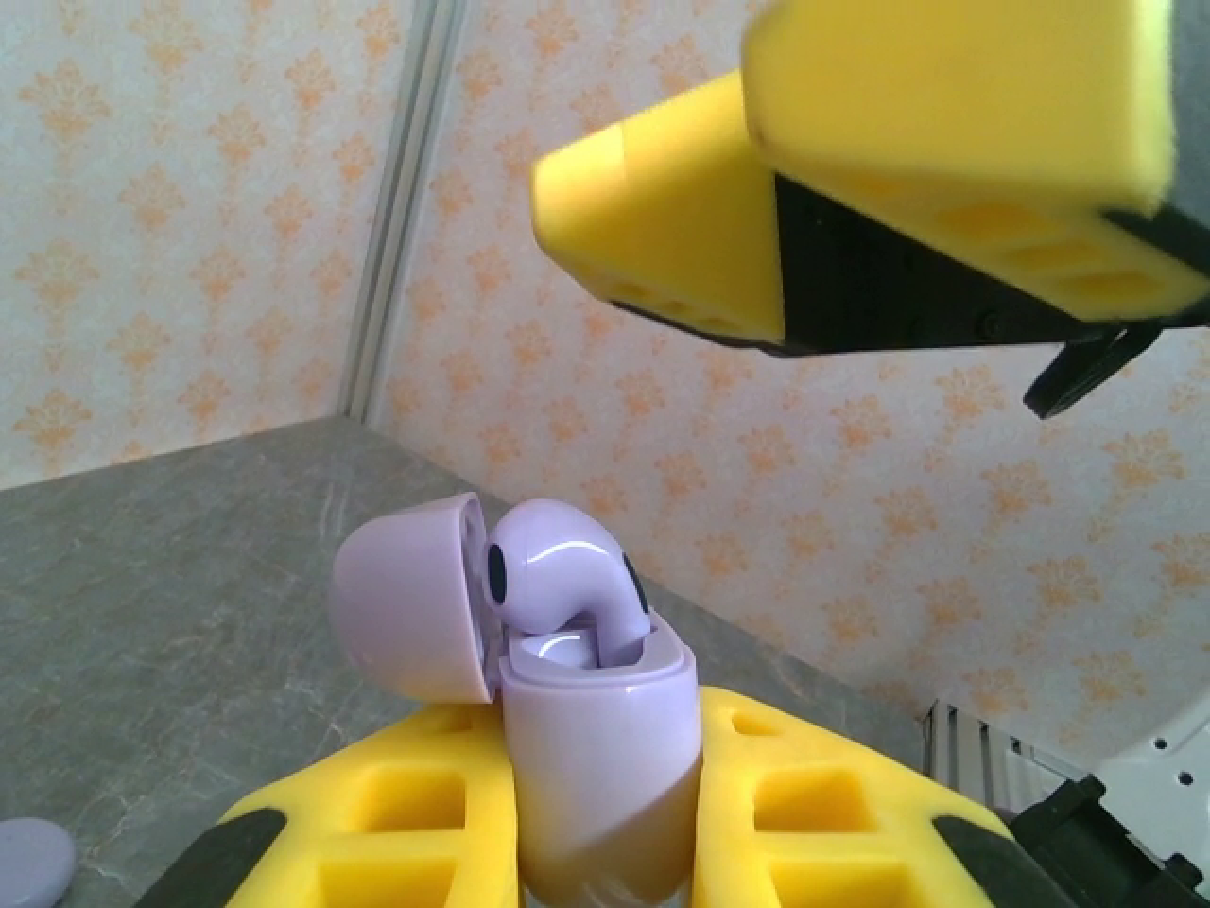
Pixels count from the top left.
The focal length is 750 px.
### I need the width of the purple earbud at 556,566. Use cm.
Roughly 1.4 cm.

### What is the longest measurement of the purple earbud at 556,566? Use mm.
Looks like 21 mm.

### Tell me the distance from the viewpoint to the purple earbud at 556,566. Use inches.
Around 3.3 in.

